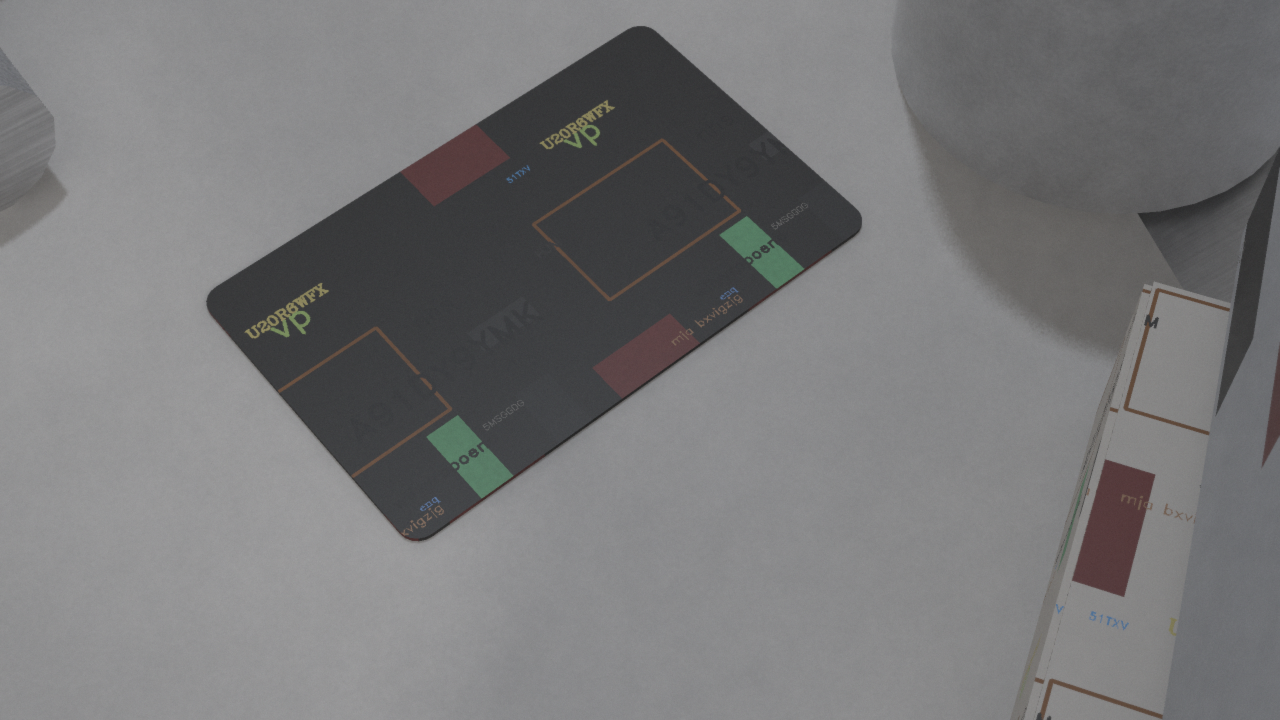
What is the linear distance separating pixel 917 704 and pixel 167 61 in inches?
6.23

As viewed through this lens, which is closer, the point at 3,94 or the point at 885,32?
the point at 3,94

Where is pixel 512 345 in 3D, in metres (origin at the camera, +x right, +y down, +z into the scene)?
(-0.019, -0.002, 0.276)

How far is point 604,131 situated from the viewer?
11.73 inches

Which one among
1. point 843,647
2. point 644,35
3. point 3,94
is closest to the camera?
point 843,647

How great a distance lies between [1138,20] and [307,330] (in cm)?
12.5

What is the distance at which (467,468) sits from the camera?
0.27 m

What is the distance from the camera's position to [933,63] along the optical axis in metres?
0.29

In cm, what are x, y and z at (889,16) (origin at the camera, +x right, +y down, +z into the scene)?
(4.1, -5.6, 31.2)

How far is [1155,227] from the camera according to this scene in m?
0.29

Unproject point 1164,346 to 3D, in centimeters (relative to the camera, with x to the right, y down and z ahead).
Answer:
(6.6, -0.2, 23.8)

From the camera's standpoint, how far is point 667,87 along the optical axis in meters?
0.30

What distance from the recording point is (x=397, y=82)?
1.000 feet

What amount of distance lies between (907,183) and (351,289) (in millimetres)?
87

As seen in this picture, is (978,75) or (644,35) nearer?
(978,75)

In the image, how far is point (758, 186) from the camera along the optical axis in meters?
0.29

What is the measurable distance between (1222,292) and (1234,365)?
64mm

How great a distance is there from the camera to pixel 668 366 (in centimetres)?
27.4

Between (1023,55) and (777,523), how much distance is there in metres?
0.07

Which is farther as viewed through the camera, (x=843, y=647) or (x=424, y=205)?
(x=424, y=205)

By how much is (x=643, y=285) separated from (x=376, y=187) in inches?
1.78

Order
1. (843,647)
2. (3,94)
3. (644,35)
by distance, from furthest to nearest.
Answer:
1. (644,35)
2. (3,94)
3. (843,647)

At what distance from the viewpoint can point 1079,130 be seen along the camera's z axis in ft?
0.90
